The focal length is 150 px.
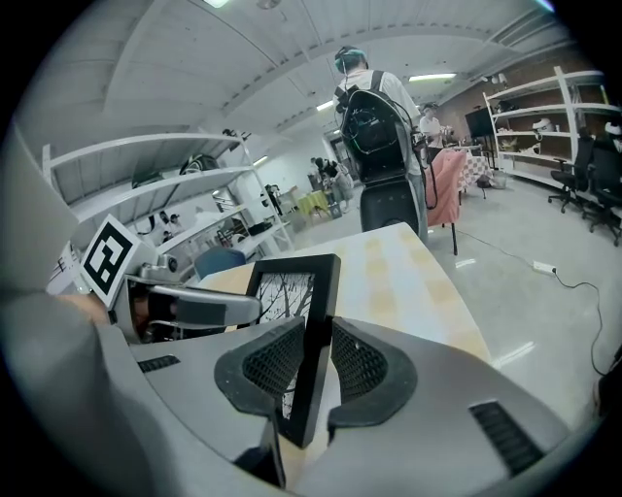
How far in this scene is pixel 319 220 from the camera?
3826 millimetres

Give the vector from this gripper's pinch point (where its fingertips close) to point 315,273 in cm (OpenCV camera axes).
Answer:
(0.7, -3.1, 1.4)

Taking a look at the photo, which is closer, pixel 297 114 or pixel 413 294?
pixel 413 294

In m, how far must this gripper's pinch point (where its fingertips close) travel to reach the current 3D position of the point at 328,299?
0.022

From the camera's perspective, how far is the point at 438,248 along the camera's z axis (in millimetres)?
1345

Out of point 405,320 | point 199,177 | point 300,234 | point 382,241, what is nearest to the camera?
point 405,320

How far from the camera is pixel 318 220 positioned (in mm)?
3846

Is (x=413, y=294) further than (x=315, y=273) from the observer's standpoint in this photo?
Yes

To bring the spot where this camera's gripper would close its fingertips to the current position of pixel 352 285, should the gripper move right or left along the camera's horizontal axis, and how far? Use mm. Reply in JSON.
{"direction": "right", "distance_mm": 67}

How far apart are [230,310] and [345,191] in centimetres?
365.0

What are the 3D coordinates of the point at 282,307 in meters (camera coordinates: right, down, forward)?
(-0.029, 0.054, 0.124)

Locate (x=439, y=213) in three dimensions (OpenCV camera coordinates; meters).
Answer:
(1.033, -0.282, 0.980)

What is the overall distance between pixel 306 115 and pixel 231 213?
3982 millimetres

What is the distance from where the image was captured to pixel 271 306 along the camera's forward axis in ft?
0.423

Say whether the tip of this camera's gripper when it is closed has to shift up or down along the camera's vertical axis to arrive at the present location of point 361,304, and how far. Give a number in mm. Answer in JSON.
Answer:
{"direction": "down", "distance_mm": 29}

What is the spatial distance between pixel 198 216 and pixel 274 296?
4.644 ft

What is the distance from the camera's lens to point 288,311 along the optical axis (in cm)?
12.1

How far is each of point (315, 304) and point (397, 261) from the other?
177mm

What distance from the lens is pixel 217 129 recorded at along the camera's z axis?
5.713 feet

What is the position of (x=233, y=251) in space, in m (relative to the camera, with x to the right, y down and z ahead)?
(-0.738, 0.044, 1.226)

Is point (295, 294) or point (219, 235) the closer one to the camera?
point (295, 294)

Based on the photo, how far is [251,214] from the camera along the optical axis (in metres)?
2.195

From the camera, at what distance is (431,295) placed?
0.509 ft

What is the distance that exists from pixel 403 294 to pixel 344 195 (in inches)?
141.18

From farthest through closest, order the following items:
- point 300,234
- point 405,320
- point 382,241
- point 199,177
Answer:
point 300,234, point 199,177, point 382,241, point 405,320

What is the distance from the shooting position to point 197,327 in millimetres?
90
